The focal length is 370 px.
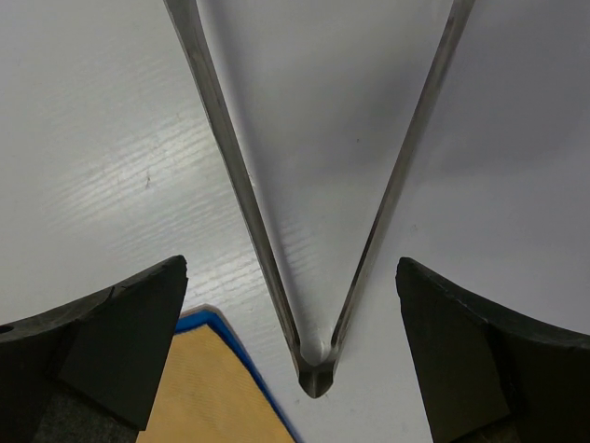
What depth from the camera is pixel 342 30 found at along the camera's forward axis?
6.29 inches

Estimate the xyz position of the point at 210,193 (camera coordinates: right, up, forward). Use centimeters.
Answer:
(-4.4, 1.5, 19.3)

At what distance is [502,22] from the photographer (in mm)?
153

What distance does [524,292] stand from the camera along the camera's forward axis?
19.9cm

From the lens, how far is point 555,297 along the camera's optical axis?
0.652 feet

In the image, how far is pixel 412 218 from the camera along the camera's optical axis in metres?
0.19

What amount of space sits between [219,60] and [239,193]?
0.211ft

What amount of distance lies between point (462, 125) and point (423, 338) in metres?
0.11

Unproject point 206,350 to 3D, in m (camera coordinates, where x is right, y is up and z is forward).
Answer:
(-0.055, -0.080, 0.228)

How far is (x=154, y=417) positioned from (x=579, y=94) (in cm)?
31.1

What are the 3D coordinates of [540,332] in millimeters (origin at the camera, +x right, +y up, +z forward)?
(50, -22, 72)

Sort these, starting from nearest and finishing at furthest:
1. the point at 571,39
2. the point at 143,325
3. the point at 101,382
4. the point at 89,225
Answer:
1. the point at 101,382
2. the point at 143,325
3. the point at 571,39
4. the point at 89,225

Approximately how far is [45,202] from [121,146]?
5.8 cm

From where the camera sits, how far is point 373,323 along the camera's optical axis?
0.21m

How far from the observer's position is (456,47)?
0.519 feet

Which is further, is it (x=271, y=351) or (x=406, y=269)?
(x=271, y=351)

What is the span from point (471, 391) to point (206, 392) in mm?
202

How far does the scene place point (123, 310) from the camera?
10.1cm

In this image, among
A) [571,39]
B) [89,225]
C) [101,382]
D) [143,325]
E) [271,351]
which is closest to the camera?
[101,382]

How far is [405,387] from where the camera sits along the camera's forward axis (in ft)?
0.76

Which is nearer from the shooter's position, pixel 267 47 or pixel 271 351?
pixel 267 47

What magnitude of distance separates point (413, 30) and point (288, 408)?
0.763 feet

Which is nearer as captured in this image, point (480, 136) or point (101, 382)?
point (101, 382)
